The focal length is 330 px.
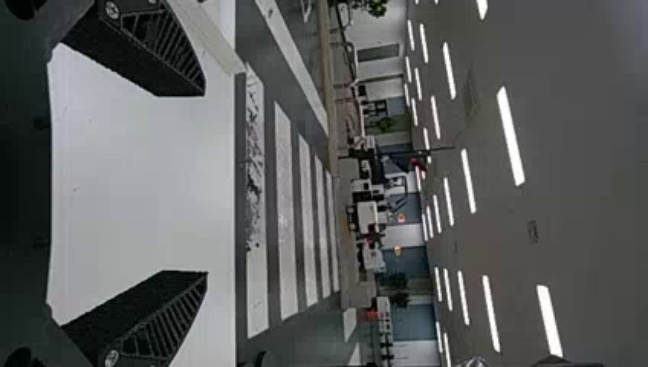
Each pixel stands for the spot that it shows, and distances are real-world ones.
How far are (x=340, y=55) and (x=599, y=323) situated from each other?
8.769 m

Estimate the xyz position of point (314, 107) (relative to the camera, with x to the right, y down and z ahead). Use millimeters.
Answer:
(-263, -1292, 5778)

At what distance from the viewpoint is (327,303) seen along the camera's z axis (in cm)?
513.1

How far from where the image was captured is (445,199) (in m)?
9.015

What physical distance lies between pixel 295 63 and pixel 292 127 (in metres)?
1.113

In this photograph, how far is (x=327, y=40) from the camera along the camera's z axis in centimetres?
740.7

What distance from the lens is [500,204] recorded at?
4825 mm

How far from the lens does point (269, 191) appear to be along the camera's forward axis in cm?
315.2

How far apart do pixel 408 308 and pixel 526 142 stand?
1229.2cm

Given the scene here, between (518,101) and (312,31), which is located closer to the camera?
(518,101)

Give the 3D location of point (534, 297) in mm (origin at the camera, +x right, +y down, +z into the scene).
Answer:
(2443, 1377, 3927)

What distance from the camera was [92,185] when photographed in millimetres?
390

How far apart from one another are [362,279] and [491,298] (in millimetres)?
4440

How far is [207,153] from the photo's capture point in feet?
2.158

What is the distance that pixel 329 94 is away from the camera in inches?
282.75

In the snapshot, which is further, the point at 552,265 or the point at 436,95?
the point at 436,95

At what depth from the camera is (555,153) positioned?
3.135 metres

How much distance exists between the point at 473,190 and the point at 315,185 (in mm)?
3076

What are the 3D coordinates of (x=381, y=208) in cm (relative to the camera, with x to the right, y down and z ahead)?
(159.1, 81.5, 1016.4)

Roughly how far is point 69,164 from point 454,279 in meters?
9.712

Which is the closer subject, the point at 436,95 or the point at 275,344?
the point at 275,344

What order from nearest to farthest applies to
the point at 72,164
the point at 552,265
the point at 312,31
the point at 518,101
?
the point at 72,164 → the point at 552,265 → the point at 518,101 → the point at 312,31

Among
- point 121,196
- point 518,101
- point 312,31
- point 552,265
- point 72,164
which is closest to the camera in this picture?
point 72,164
